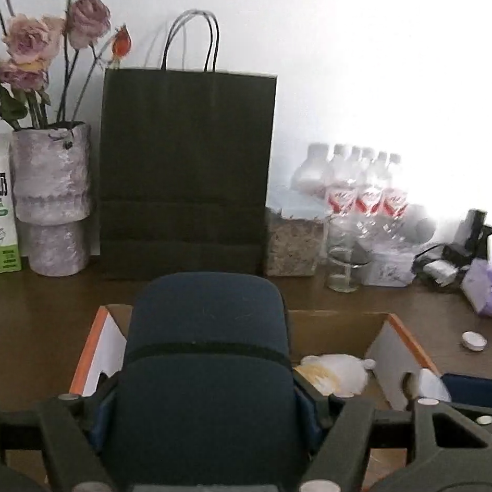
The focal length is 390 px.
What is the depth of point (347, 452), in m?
0.072
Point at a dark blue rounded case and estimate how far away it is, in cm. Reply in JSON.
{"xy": [206, 351], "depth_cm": 13.2}
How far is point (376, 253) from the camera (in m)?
0.641
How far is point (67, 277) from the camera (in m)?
0.621
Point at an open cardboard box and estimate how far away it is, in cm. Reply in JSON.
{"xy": [393, 345], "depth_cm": 40.5}
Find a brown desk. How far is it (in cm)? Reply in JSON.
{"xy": [18, 330], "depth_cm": 47.8}
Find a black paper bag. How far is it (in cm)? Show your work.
Location: (187, 168)
Edges: (99, 168), (267, 178)
Size in the image = √((267 - 99)² + (178 - 168)²) = 168 px
Real size ≈ 25.3 cm
Depth = focal length × real size / size in the image = 390 × 25.3 / 168 = 58.7 cm
